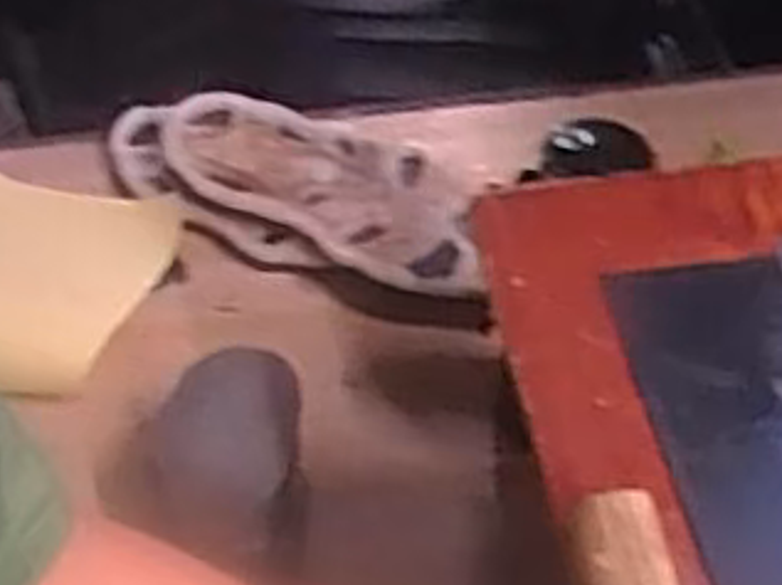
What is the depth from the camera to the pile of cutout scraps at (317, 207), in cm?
100.6
